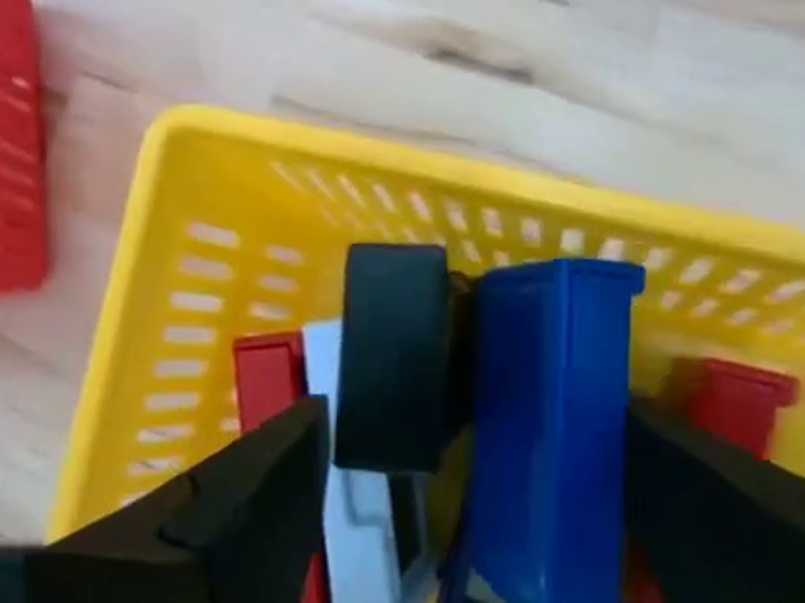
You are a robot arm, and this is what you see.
Compared with the jaws, the blue block at <554, 430> is off to the right.
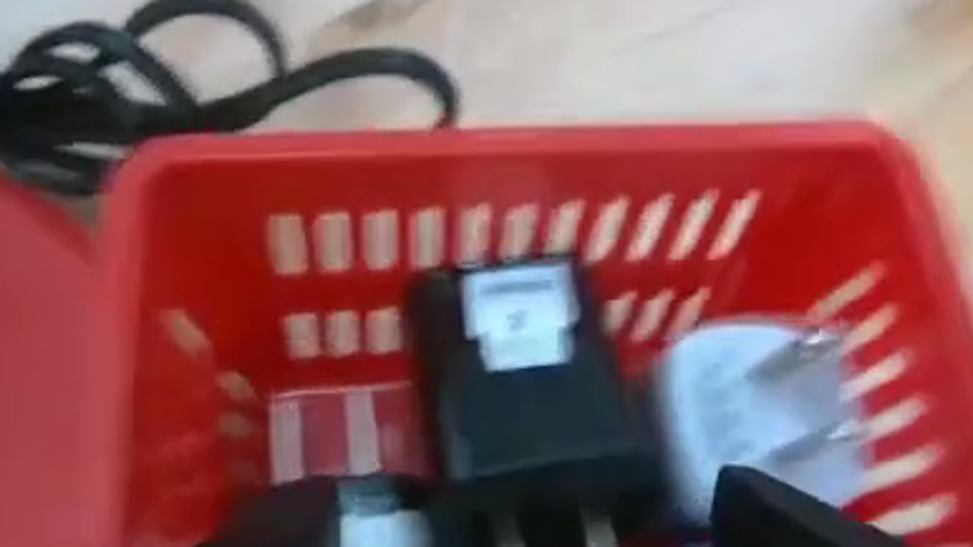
Compared with the jaws, the white plug at <744, 412> is off to the right.
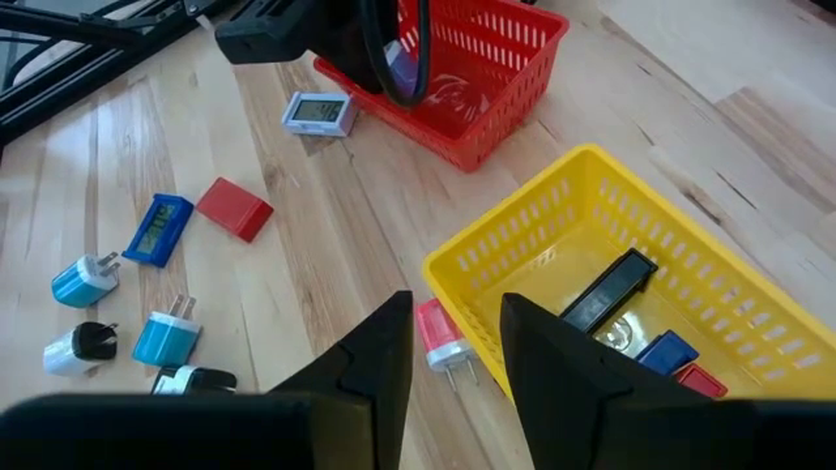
Compared with the jaws, the yellow basket at <523, 255> is off to the right.
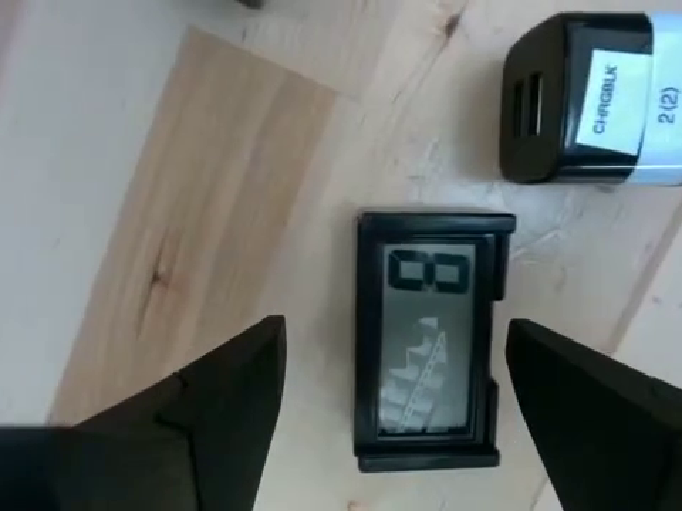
Compared with the jaws, the black charger block at <632, 98> is off to the right.
